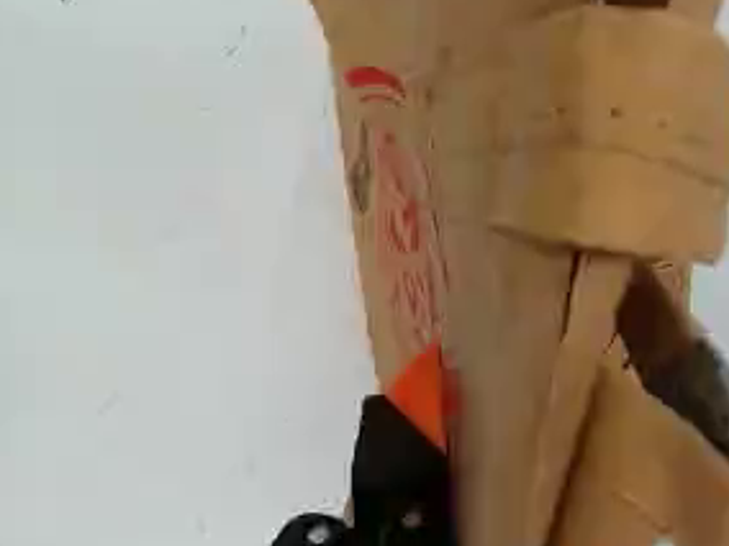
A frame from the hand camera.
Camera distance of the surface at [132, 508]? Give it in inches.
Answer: Somewhere near 19.4 inches.
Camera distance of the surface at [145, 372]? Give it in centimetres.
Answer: 45.6 centimetres from the camera.
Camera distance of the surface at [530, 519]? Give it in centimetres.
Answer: I'd say 9.9 centimetres.
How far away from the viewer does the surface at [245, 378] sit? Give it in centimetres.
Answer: Depth: 44.9 centimetres.
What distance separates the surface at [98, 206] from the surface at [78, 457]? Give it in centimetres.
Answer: Around 19.3 centimetres, point to point.
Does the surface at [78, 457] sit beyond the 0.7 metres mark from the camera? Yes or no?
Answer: No.
